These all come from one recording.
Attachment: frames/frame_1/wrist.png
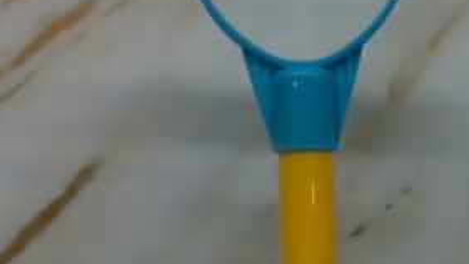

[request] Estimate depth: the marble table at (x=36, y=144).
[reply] 13.0 in
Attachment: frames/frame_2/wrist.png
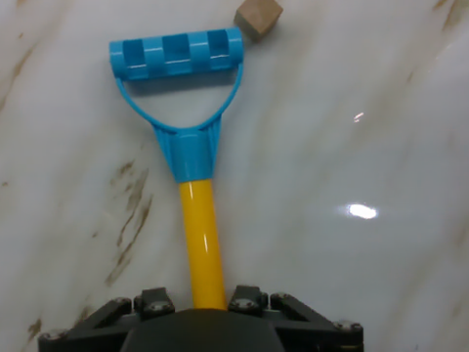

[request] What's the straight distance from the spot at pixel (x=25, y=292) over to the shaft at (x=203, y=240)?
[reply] 4.4 in
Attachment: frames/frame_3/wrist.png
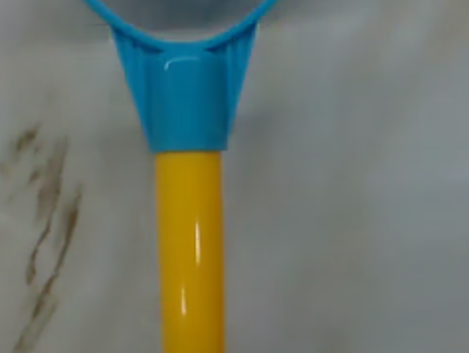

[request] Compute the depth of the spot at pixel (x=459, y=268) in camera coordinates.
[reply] 11.7 in
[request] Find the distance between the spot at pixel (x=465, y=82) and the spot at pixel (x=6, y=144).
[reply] 6.0 in
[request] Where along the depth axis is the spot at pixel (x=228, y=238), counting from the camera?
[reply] 11.5 in
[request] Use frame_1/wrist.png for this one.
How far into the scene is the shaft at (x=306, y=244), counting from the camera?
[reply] 6.3 in
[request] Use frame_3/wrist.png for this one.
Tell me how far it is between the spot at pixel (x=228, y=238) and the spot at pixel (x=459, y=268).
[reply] 3.0 in
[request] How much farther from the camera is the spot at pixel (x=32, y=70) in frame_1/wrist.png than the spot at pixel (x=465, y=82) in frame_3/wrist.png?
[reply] 1.8 in
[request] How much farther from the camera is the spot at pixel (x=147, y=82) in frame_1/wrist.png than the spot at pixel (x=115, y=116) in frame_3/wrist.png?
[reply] 1.8 in
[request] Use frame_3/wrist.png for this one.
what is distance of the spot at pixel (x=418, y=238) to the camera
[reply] 11.6 in
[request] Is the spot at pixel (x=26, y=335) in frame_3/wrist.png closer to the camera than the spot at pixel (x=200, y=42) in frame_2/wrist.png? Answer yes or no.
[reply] No
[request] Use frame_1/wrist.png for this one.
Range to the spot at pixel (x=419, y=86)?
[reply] 12.6 in
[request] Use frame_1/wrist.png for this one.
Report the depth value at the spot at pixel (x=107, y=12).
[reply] 13.5 in
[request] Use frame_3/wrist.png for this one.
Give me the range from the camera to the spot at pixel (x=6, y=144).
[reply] 11.3 in
